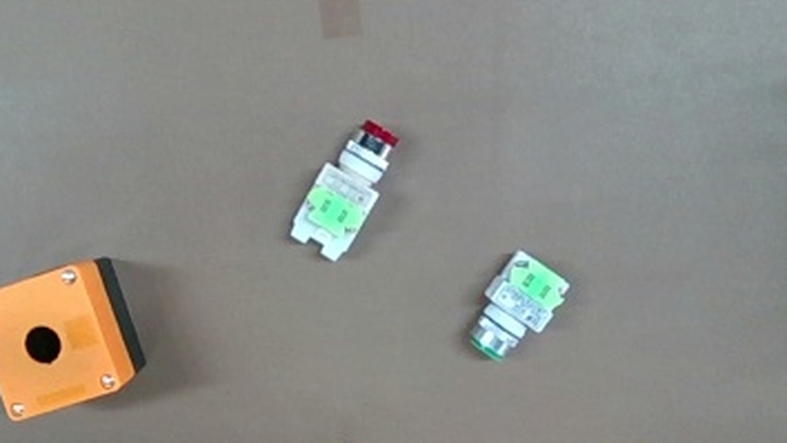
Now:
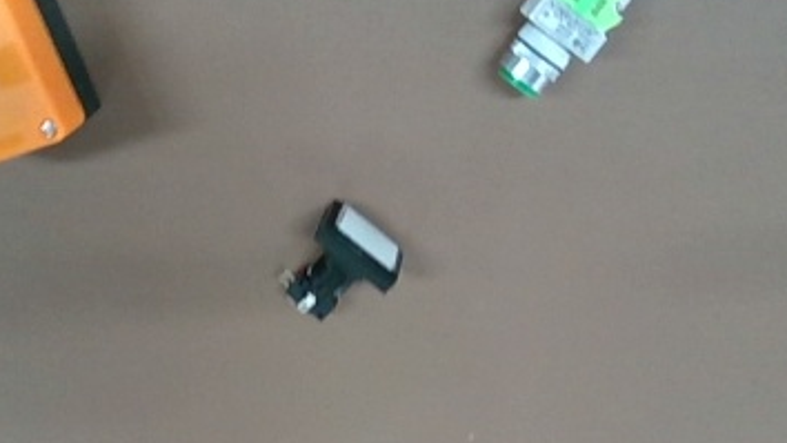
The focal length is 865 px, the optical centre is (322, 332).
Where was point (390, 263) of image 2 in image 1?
out of view
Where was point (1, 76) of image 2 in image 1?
[74, 340]
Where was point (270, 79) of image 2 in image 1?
[285, 344]
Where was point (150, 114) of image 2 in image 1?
[185, 371]
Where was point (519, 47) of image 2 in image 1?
[485, 322]
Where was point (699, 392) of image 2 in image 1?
out of view
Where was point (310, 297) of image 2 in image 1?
out of view
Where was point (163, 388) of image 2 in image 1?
out of view
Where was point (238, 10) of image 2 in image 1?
[262, 291]
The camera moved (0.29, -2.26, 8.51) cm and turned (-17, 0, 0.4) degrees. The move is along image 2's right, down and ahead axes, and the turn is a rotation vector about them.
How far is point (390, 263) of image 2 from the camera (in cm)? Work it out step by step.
Match in image 1: out of view, so can't triangulate
Estimated depth ≈ 46.2 cm
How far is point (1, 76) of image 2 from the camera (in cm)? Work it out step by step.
Match in image 1: (74, 340)
Lens distortion: small
Corrected for the turn = (74, 340) rotated by (17, 0, -0.4) degrees = (63, 78)
Shift in x = 63 - 1 = 62 px
Pixels from centre = 63 - 322 = -259 px
Depth = (focal length · move right - pixels from centre · move ahead) / shift = (865 · 0.29 - (-259) · 8.51) / 62 = (250.85 - (-2204.09)) / 62 = 2454.94 / 62 = 39.6 cm
